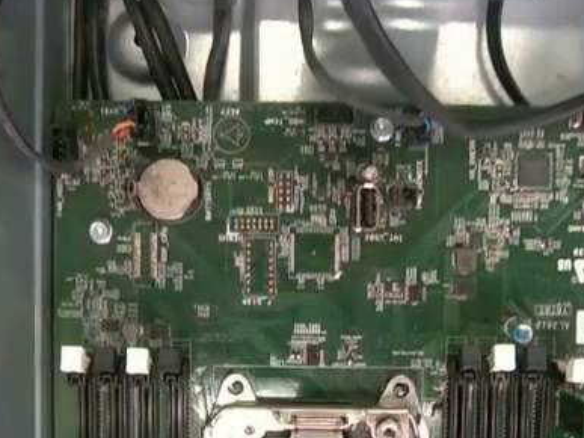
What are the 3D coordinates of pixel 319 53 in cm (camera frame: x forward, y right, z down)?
(21.6, 1.0, -5.9)

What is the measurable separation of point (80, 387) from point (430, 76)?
0.162 meters

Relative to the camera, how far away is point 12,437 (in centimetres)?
18.0

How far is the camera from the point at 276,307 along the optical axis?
0.202m

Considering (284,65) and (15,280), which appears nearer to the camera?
(15,280)

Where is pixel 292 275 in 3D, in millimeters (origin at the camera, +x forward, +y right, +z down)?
(202, 0, 19)

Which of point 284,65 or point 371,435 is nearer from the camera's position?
point 371,435

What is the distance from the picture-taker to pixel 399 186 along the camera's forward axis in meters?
0.202

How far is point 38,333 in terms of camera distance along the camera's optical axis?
196 millimetres

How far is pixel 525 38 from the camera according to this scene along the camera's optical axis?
8.45 inches

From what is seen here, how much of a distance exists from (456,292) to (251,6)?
124 millimetres

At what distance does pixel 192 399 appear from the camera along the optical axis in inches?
7.92

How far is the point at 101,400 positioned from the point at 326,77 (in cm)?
13.5

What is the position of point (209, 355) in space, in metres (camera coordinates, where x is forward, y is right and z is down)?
(0.202, -0.028, 0.046)

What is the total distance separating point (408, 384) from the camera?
0.654ft

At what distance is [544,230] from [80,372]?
0.520 ft

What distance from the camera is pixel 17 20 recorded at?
0.181m

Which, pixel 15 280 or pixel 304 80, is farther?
pixel 304 80

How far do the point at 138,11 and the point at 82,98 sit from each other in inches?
1.43

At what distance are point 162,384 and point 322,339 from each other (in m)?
0.055

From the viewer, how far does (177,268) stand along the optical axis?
20.2 centimetres
